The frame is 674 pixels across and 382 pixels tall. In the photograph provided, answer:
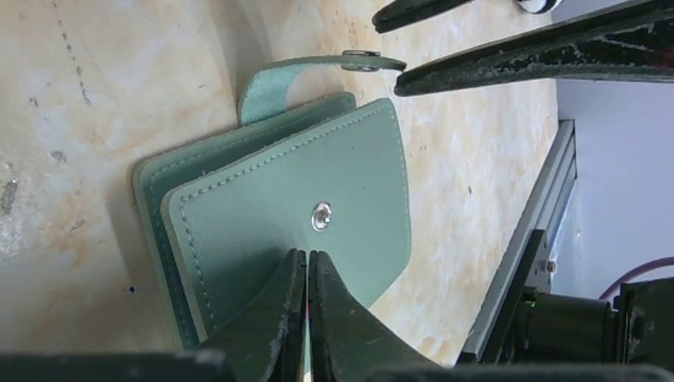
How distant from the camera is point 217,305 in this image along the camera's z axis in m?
0.125

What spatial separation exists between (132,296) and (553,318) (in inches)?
13.73

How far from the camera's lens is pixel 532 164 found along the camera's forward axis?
0.480m

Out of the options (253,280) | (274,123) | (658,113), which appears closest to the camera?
(253,280)

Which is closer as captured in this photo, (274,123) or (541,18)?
(274,123)

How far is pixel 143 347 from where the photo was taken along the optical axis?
0.126m

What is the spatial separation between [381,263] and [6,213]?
0.416 feet

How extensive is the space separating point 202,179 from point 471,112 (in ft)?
0.803

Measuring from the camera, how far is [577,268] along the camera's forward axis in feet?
2.313

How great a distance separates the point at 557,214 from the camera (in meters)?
0.566

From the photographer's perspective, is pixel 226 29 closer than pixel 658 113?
Yes

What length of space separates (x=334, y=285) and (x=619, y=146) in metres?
0.620

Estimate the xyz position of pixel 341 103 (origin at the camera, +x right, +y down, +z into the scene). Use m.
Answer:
(0.001, -0.032, 0.195)

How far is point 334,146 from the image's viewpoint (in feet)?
0.531

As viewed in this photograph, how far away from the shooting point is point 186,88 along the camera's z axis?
5.34 inches

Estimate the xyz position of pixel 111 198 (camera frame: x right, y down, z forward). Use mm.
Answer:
(-51, 2, 117)

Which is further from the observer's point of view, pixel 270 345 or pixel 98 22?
pixel 98 22

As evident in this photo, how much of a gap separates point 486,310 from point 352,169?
0.246 metres

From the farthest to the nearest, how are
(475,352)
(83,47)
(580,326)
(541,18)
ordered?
(541,18)
(580,326)
(475,352)
(83,47)

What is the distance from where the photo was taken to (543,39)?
10.5cm

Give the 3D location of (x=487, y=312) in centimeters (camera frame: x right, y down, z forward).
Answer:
(10.4, 8.5, 37.4)

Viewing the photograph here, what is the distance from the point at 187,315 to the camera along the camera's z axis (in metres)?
0.132

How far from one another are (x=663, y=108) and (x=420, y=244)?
1.523 ft
